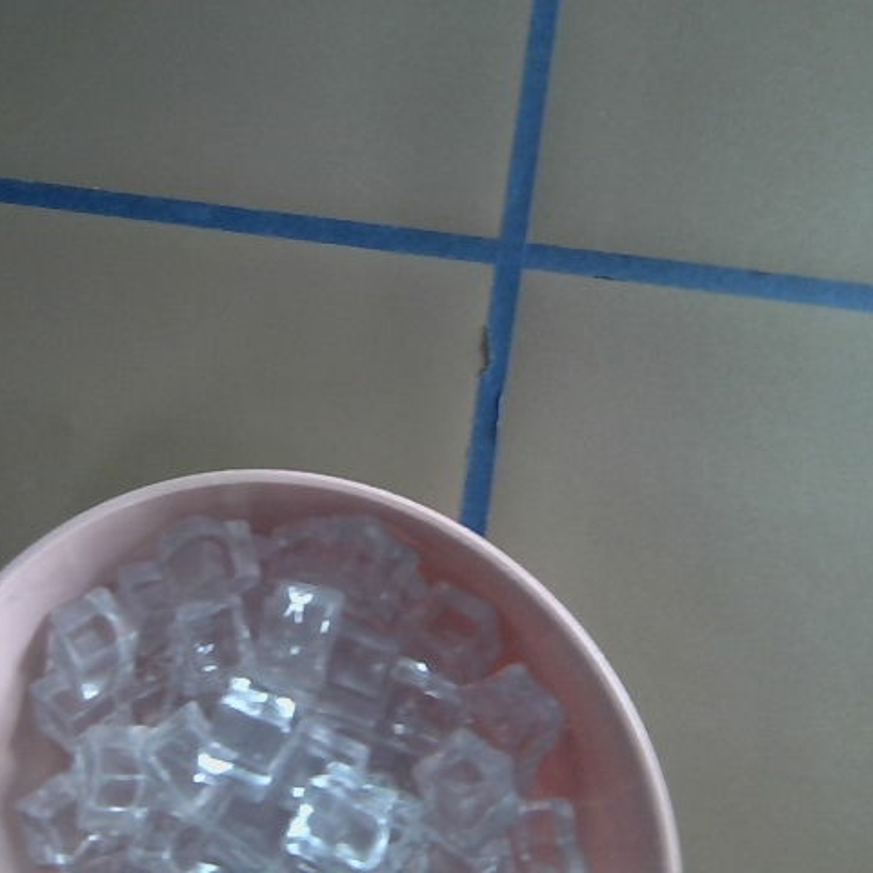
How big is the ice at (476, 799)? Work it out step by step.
True span: about 3.0 cm
Endpoints: (434, 752), (505, 832)
Span in the image = sqrt((505 - 434)^2 + (832 - 752)^2) = 107 px
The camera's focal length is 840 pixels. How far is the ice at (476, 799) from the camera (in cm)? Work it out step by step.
Distance from the camera = focal length * true span / span in the image = 840 * 3.0 / 107 = 23.6 cm
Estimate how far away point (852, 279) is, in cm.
30.5
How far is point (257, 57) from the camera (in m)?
0.334
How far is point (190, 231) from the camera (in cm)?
33.0
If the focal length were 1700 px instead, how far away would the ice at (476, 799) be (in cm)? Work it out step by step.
Distance from the camera = focal length * true span / span in the image = 1700 * 3.0 / 107 = 47.7 cm
